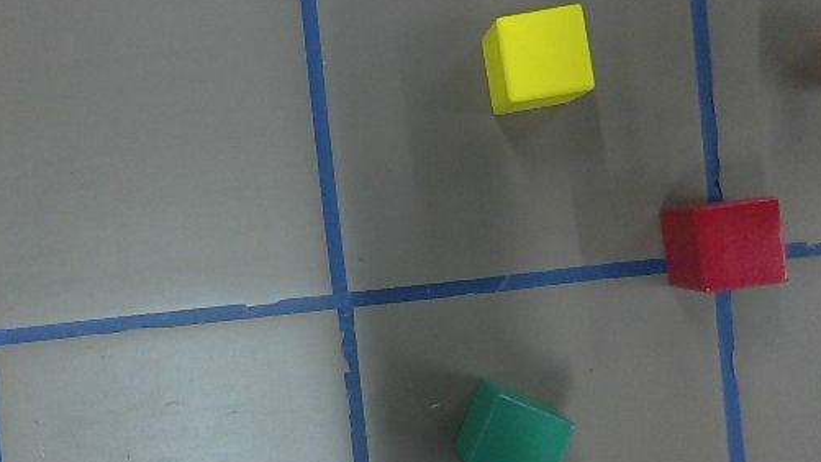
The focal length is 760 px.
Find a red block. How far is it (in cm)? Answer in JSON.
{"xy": [723, 246], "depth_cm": 43.0}
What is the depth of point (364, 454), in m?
0.489
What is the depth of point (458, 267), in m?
0.484
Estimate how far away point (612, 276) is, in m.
0.482
